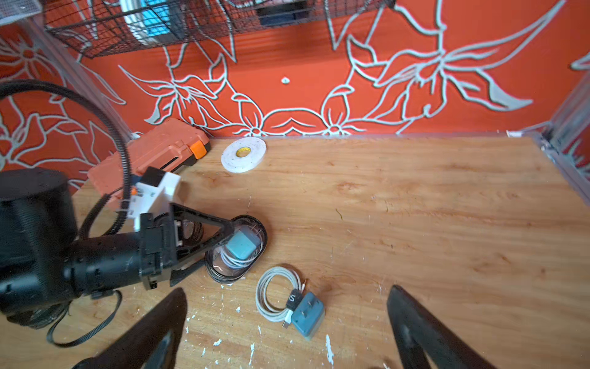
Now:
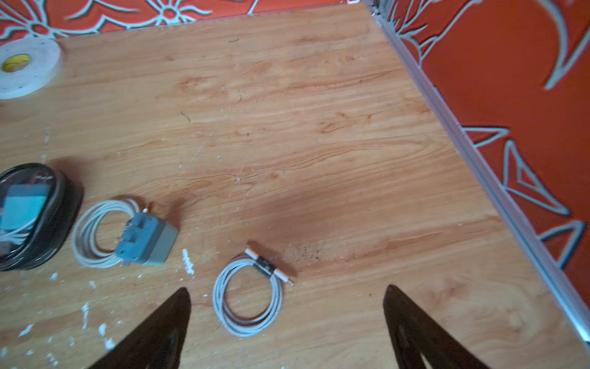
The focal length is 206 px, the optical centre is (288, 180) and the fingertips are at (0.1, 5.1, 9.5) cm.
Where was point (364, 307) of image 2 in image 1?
out of view
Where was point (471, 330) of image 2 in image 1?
out of view
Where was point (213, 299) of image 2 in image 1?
out of view
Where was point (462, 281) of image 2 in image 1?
out of view
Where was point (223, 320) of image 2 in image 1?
out of view
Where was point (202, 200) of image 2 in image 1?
[345, 294]
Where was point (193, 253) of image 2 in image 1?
[334, 343]
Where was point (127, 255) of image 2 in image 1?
[287, 319]
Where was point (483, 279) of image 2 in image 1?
out of view
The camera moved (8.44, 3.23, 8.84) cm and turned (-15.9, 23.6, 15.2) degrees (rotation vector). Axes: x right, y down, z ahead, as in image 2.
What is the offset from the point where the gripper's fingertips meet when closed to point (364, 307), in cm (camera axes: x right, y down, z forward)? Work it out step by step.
Same point in image 1: out of view, so can't triangulate
Depth ≈ 21.3 cm
Right of the camera ≈ 7.9 cm
Down from the camera ≈ 12.3 cm
Offset = (right, down, depth) − fingertips = (7.9, 12.3, 21.3) − (0.1, 5.1, 9.5) = (7.8, 7.2, 11.8) cm
Is that point where the fingertips would close? no
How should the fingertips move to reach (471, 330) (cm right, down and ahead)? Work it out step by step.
Same point in image 1: out of view, so can't triangulate
Depth ≈ 20.6 cm
Right of the camera ≈ 18.3 cm
Down from the camera ≈ 14.0 cm
Offset = (right, down, depth) − fingertips = (18.3, 14.0, 20.6) − (0.1, 5.1, 9.5) = (18.2, 8.9, 11.1) cm
Is that point where the fingertips would close? no
